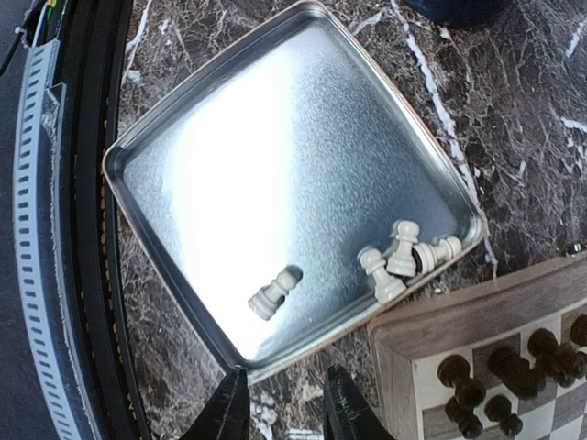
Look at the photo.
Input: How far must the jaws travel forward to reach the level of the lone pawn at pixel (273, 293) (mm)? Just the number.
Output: 67
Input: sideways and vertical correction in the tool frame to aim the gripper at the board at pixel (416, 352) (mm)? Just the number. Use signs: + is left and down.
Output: (-65, 32)
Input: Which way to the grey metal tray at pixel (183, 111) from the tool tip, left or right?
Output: left
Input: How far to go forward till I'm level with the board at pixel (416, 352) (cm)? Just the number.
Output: 3
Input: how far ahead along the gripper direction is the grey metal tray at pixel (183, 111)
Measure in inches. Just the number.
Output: 5
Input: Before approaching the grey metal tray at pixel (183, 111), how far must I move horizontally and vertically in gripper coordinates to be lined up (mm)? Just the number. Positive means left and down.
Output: (63, -71)
